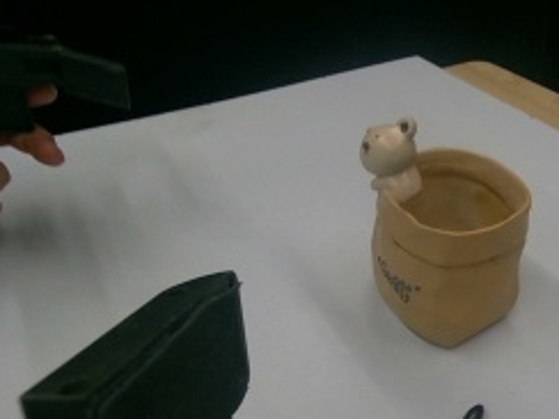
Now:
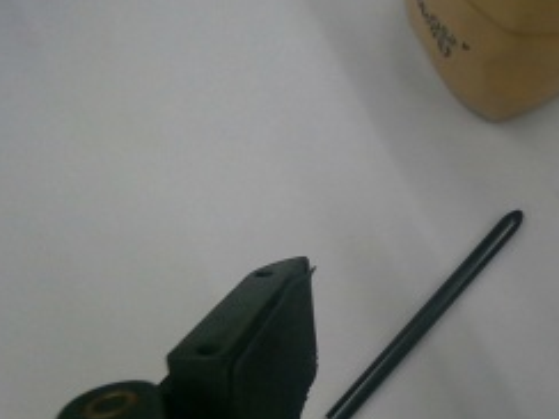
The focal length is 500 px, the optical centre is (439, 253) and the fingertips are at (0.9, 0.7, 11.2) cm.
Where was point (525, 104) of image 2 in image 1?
[469, 328]
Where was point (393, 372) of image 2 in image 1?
out of view
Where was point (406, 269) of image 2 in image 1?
out of view
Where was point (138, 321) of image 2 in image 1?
out of view
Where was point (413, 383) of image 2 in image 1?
out of view
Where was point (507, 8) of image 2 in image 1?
[436, 250]
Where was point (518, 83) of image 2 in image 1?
[459, 308]
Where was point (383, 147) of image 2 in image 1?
[364, 376]
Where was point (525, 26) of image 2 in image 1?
[450, 261]
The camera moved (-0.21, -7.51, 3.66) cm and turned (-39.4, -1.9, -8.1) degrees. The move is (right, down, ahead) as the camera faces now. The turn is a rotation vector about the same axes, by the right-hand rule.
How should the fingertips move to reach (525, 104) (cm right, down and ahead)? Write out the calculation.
In image 1: (469, 328)
Lens distortion: small
With the camera's turn undone = (469, 328) rotated by (39.4, 1.9, 8.1) degrees = (507, -39)
Disparity in y = -39 - 104 = -143 px
Pixels from centre = -39 - 253 = -292 px
Depth = (focal length * move down - pixels from centre * move ahead) / disparity = (500 * (-7.51) - (-292) * 3.66) / (-143) = (-3755 - (-1068.72)) / (-143) = -2686.28 / (-143) = 18.8 cm
Right of the camera = (x - centre x) * depth / focal length = (525 - 439) * 18.8 / 500 = 3.2 cm
Down from the camera = (y - centre y) * depth / focal length = (104 - 253) * 18.8 / 500 = -5.6 cm
Offset = (right, down, depth) - fingertips = (3.2, -5.6, 18.8) - (0.9, 0.7, 11.2) = (2.3, -6.3, 7.6) cm
Would the fingertips close on that exact spot? no
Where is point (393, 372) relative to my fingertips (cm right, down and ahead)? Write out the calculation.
In image 1: out of view, so can't triangulate
Depth by eye ≈ 18.3 cm
Right of the camera = (x - centre x) * depth / focal length = (393 - 439) * 18.3 / 500 = -1.7 cm
Down from the camera = (y - centre y) * depth / focal length = (372 - 253) * 18.3 / 500 = 4.4 cm
Offset = (right, down, depth) - fingertips = (-1.7, 4.4, 18.3) - (0.9, 0.7, 11.2) = (-2.6, 3.7, 7.1) cm
Would the fingertips close on that exact spot? no
